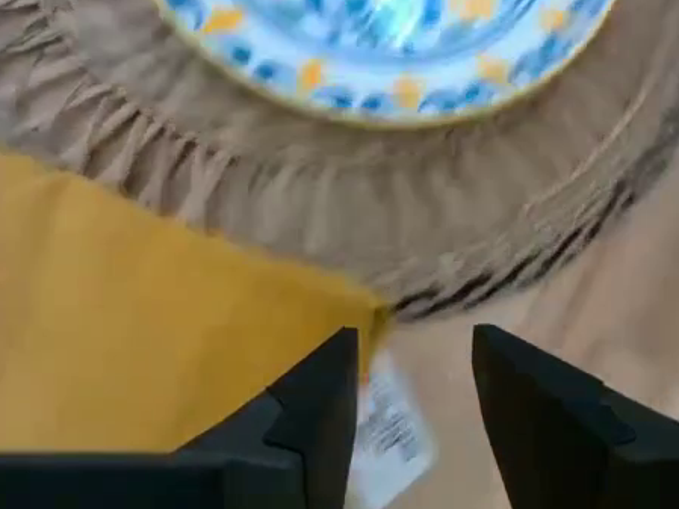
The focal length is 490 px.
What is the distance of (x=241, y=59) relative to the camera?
0.172 metres

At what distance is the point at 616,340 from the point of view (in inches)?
7.61

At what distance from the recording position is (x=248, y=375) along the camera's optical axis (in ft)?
0.556

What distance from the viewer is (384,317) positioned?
0.609 ft

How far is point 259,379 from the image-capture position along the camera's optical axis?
6.68 inches

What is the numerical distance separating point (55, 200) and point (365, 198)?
10.9 centimetres

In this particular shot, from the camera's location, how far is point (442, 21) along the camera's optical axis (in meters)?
0.186

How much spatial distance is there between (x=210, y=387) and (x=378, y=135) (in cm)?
11.0

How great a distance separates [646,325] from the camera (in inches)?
7.68

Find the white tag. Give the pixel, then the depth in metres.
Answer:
(381, 437), 0.183 metres

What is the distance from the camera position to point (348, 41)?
183 mm

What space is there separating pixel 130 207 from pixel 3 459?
157 mm

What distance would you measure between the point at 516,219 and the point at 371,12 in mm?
97

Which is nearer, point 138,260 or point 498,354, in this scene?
point 498,354

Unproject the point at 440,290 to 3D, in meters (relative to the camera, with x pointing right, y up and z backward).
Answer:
(0.040, -0.014, -0.189)

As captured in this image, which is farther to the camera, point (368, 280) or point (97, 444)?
point (368, 280)

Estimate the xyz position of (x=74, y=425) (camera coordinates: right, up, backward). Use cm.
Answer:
(-8.4, -5.4, -16.0)
